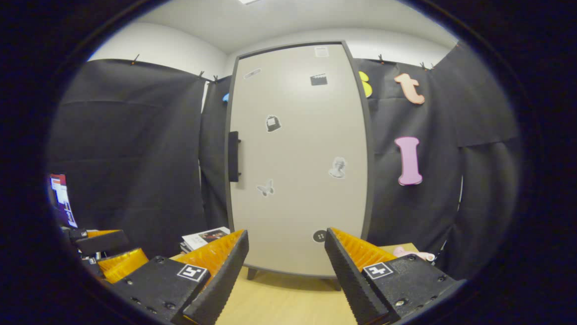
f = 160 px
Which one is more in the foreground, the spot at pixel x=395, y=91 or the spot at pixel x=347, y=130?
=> The spot at pixel x=347, y=130
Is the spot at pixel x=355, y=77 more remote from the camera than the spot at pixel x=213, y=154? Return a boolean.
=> False
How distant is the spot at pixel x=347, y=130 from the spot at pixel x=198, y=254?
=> 37.0 cm
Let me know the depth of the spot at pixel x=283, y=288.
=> 44.9 cm
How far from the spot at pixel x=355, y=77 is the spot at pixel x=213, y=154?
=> 108.6 cm
